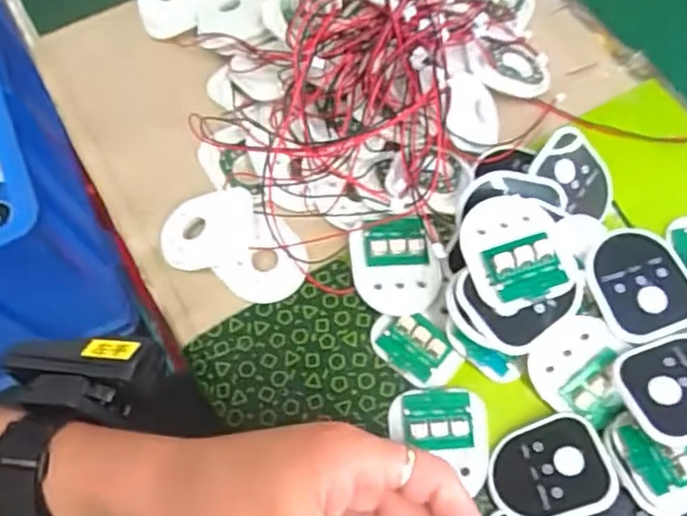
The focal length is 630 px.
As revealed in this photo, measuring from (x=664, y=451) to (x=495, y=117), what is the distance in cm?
21.7

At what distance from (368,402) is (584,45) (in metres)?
0.276

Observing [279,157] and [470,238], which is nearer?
[470,238]

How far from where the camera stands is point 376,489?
0.852 ft

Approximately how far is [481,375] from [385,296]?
66 millimetres

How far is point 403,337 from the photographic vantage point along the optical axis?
33.7 cm

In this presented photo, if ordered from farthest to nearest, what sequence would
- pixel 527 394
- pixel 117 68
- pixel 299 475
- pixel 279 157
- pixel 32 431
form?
1. pixel 117 68
2. pixel 279 157
3. pixel 527 394
4. pixel 32 431
5. pixel 299 475

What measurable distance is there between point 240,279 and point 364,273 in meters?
0.072

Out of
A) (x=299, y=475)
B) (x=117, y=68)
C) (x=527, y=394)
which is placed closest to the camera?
(x=299, y=475)

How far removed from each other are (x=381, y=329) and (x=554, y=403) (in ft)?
0.323

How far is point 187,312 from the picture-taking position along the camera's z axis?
1.188 ft

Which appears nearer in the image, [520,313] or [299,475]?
[299,475]

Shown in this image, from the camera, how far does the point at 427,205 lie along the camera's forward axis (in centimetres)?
33.7

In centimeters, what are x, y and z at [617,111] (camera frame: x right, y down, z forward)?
(17.1, -9.1, 38.1)

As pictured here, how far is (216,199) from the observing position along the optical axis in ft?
1.254

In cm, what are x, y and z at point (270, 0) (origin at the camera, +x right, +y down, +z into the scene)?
(-4.6, -16.3, 40.8)

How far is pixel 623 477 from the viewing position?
0.943ft

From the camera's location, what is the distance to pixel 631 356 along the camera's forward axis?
0.961 feet

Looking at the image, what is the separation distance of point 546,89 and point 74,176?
20.31 inches

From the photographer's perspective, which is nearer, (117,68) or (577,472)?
(577,472)

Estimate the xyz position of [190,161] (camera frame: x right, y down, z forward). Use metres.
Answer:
(-0.095, -0.060, 0.404)

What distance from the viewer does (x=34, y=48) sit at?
0.467 meters

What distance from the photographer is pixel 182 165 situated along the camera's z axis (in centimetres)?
40.5
